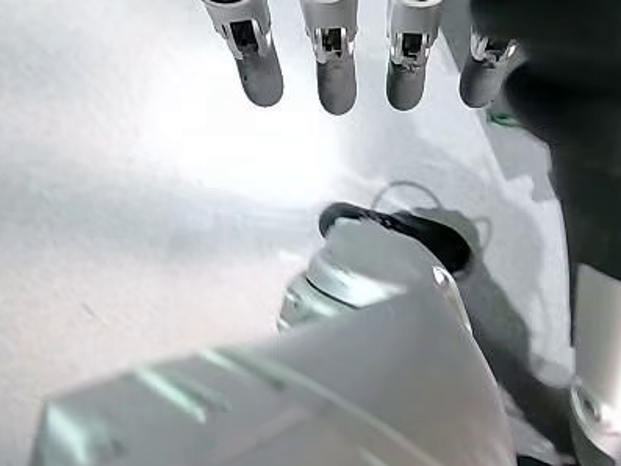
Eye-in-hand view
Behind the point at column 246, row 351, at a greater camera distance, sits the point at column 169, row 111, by 0.509 meters.
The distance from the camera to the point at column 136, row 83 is 0.641 meters.
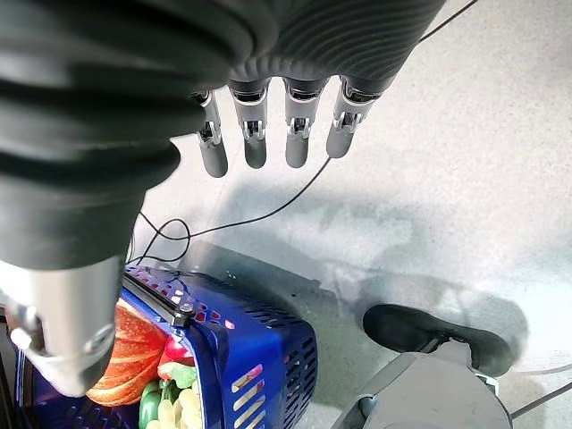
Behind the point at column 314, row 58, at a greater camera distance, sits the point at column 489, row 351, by 0.316 meters.
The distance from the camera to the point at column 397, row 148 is 0.543 meters.
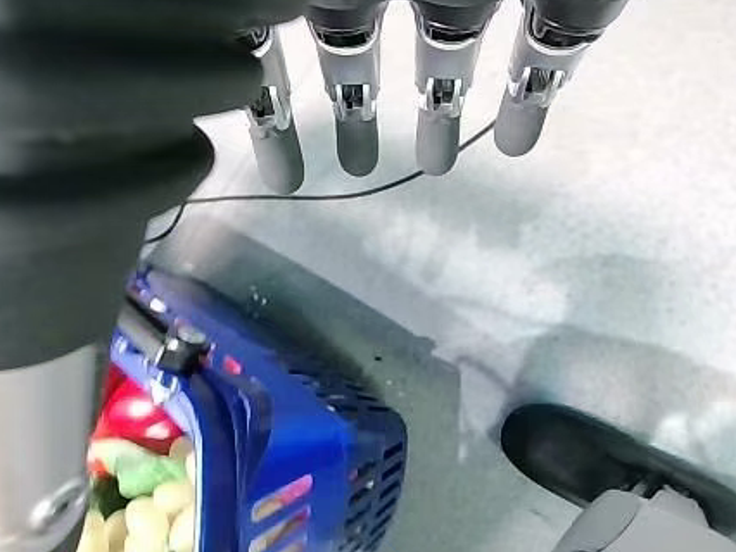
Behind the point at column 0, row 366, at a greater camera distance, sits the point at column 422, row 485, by 0.496 meters.
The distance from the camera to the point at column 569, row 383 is 0.511 meters.
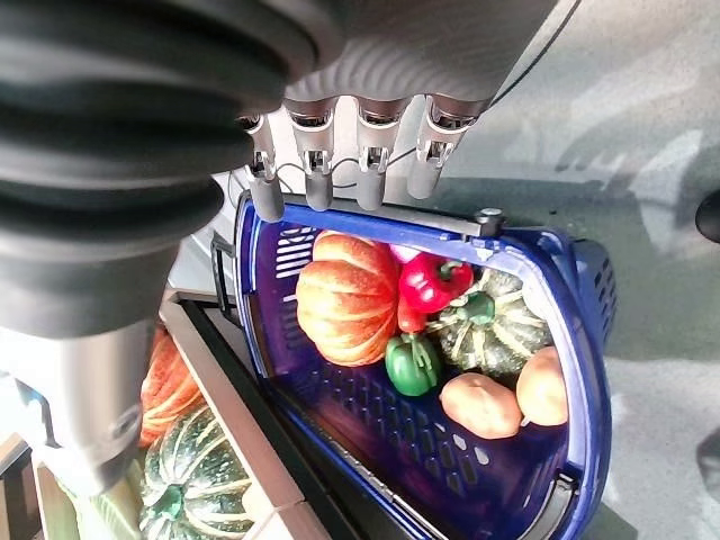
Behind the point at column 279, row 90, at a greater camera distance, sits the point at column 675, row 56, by 0.340 meters.
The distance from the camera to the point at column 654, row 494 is 0.529 meters.
